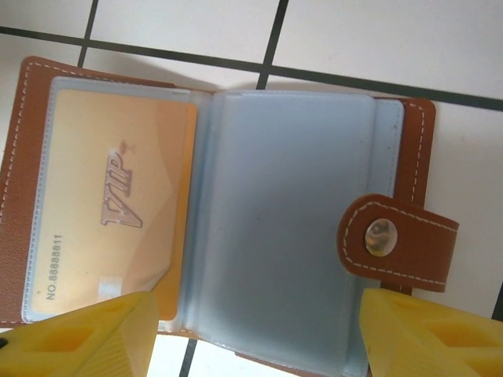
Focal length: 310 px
**how far left or right do the fingers have to go to be in line with the tan credit card seen at <112, 194>
Use a full sentence.**
The arm's lateral step to align the jaws with the tan credit card seen at <112, 194> is 0.056 m to the left.

**Suppose you drive the end effector forward by 0.08 m. Would you still come up short of the tan credit card seen at <112, 194>? (yes/no)**
no

